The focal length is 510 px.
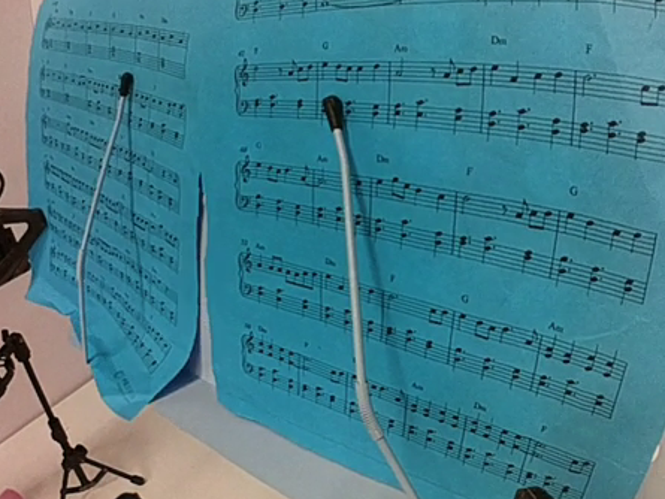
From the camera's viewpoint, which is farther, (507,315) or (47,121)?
(47,121)

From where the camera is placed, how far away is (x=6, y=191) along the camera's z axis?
2.606 ft

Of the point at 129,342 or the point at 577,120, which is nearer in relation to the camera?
the point at 577,120

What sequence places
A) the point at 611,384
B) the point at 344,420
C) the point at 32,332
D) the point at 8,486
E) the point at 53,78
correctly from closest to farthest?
the point at 611,384 < the point at 344,420 < the point at 53,78 < the point at 8,486 < the point at 32,332

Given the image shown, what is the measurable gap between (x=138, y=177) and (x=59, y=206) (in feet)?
0.392

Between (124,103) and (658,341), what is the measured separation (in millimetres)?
277

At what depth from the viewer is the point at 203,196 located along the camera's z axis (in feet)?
0.784

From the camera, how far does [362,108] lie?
0.577 feet

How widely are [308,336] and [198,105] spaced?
0.117 meters

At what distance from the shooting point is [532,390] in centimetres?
16.0

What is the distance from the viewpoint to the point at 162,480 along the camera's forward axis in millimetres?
754

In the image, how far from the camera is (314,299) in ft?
0.698

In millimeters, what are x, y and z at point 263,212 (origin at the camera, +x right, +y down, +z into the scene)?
(-29, -16, 217)

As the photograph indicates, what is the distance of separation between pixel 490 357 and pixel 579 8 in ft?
0.378

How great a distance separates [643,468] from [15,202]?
97.3 centimetres

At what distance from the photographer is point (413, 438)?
0.639 feet

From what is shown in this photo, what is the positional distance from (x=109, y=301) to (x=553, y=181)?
0.952 feet

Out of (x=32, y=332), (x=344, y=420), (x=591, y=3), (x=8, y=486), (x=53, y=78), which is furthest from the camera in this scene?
(x=32, y=332)

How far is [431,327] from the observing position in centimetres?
18.0

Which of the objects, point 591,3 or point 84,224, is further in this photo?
point 84,224

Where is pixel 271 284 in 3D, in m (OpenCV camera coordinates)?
(-0.027, 0.015, 0.226)

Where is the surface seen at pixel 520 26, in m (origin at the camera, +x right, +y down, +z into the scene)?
(0.055, -0.066, 0.134)

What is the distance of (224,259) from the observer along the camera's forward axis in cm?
24.0
